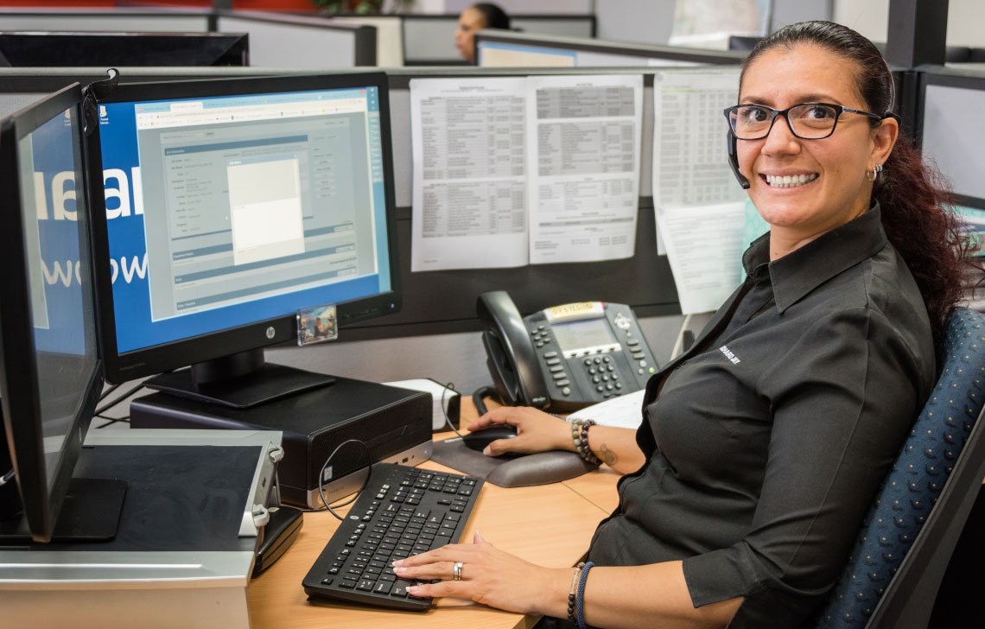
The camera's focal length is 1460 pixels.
What would you say the width of the computer monitor at (239, 226) is?
About 0.51 metres.
How much does the desktop computer tower at (314, 430) measure along its longest side?
About 0.39 metres.
How long would the monitor stand at (238, 381) be if I held it up to a ruler?
About 0.26 metres.
Checking: how far is the desktop computer tower at (314, 430) from my camera right now?
About 1.83 metres.
